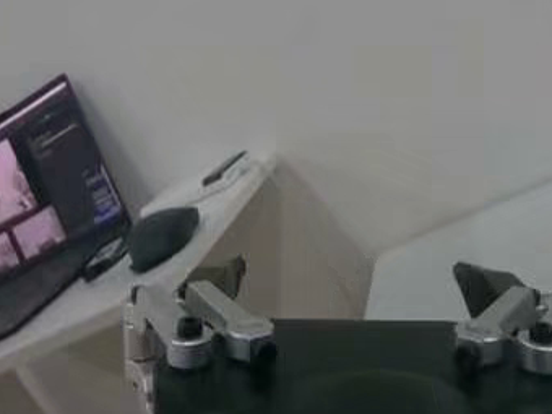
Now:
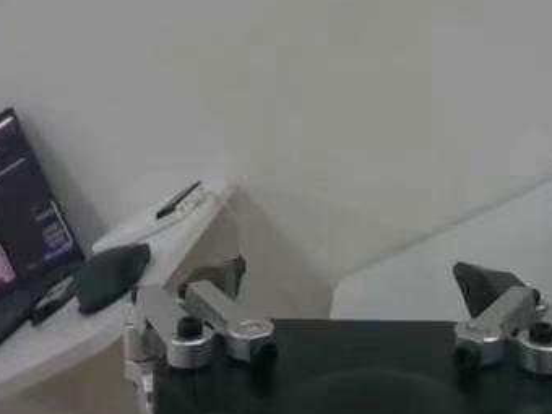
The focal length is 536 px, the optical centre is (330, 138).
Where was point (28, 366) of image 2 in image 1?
[84, 317]
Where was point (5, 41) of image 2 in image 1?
[60, 8]
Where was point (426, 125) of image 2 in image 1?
[474, 100]
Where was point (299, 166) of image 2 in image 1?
[344, 138]
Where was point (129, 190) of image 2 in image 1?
[175, 158]
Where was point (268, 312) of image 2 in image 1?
[308, 283]
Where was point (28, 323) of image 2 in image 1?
[80, 280]
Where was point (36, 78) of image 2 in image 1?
[89, 45]
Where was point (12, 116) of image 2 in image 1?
[65, 82]
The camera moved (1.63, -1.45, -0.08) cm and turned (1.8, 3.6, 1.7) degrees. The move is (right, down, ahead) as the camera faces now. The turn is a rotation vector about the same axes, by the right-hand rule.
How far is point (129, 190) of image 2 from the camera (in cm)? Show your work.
In image 1: (175, 158)
Lens distortion: small
Corrected for the turn = (175, 158) rotated by (-1.8, -3.6, -1.7) degrees = (138, 181)
Shift in x = 138 - 129 = 9 px, too small to triangulate
Estimated depth ≈ 78.8 cm
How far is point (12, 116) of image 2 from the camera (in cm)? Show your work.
In image 1: (65, 82)
Lens distortion: small
Corrected for the turn = (65, 82) rotated by (-1.8, -3.6, -1.7) degrees = (21, 106)
Shift in y = 106 - 116 = -10 px
Pixels from centre = 106 - 138 = -32 px
Depth = (focal length · move down - pixels from centre · move ahead) / shift = (536 · (-1.45) - (-32) · (-0.08)) / (-10) = (-777.2 - 2.56) / (-10) = -779.76 / (-10) = 78.0 cm
